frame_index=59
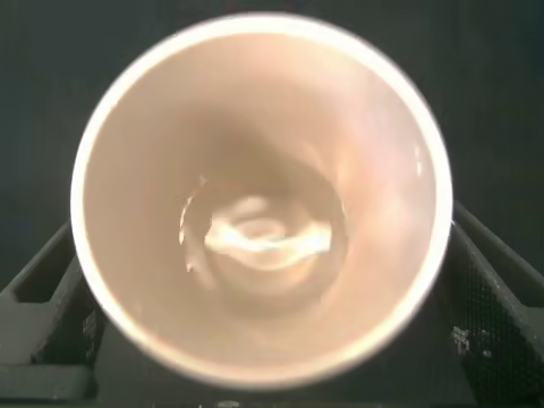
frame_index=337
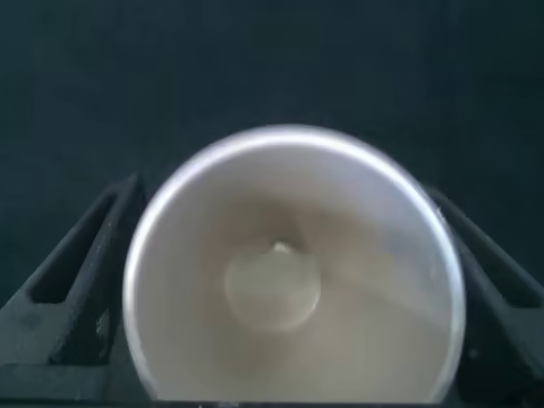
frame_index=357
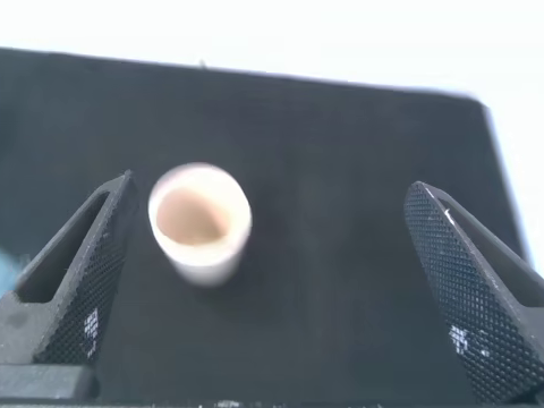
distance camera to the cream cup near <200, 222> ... 0.358 m
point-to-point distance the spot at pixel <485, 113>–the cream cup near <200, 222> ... 0.441 m
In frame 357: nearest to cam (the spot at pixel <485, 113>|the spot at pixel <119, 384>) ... the spot at pixel <119, 384>
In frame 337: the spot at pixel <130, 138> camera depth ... 0.197 m
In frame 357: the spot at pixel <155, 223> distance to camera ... 0.289 m
